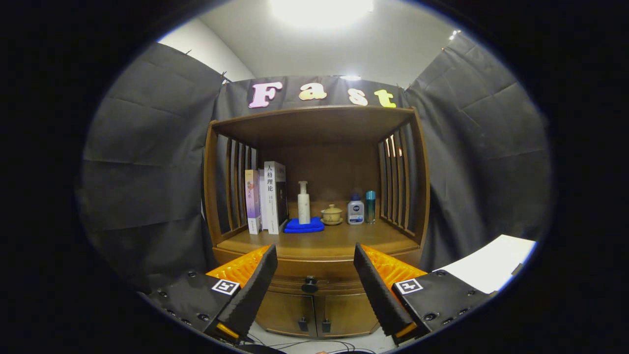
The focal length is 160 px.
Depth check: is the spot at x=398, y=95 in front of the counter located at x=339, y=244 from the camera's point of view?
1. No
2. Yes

1

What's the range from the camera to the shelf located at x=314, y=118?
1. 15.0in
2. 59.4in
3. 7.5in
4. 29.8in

1

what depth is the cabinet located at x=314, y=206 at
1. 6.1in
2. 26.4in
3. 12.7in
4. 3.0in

2

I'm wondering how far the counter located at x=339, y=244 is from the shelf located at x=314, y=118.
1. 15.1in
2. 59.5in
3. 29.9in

1

